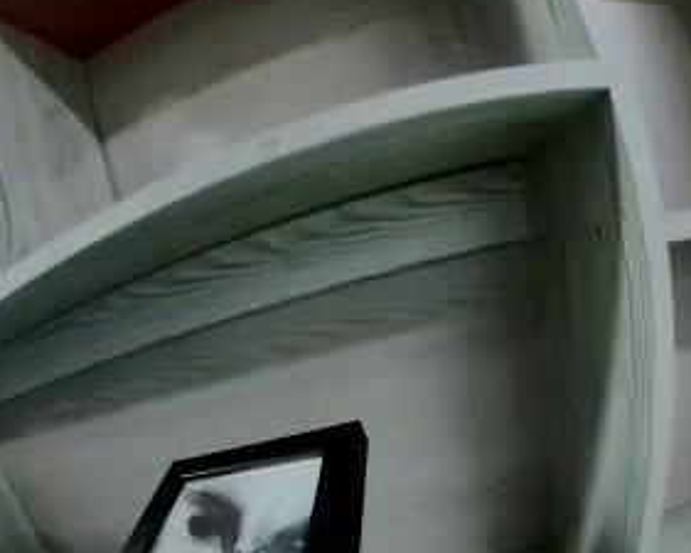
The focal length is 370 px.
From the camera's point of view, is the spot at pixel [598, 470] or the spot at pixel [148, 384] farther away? The spot at pixel [148, 384], by depth.
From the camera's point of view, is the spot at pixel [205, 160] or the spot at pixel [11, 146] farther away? The spot at pixel [11, 146], by depth.
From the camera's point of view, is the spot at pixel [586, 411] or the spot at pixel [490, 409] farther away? The spot at pixel [490, 409], by depth.
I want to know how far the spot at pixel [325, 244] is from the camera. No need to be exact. 10in, roughly.
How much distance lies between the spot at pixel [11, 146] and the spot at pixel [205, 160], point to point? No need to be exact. I'd say 6in.
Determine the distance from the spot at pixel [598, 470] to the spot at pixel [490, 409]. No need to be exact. approx 4in
